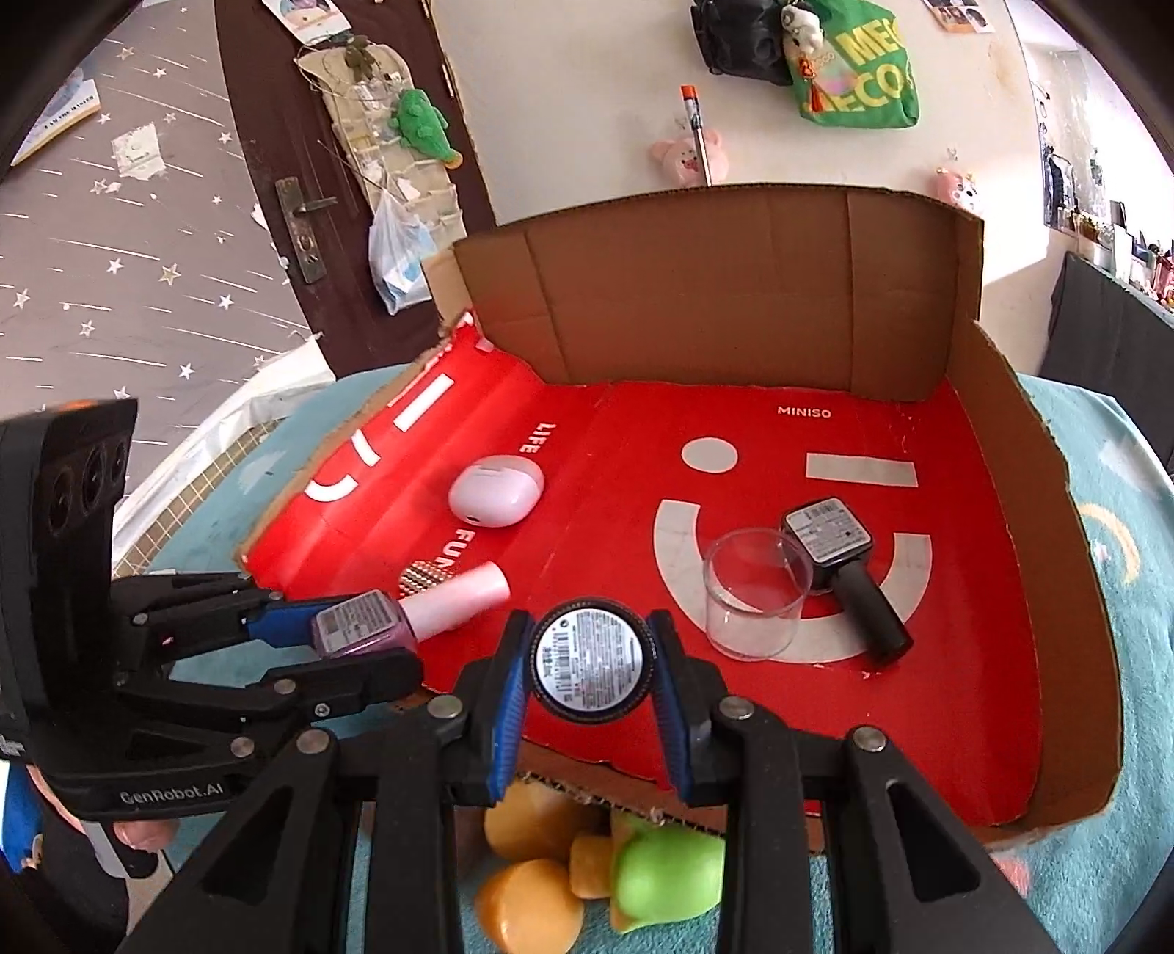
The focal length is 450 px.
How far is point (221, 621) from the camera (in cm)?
12.7
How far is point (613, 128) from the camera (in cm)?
92.2
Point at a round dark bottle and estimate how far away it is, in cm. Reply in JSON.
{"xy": [591, 665], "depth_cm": 9.6}
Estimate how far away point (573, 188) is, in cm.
110.1
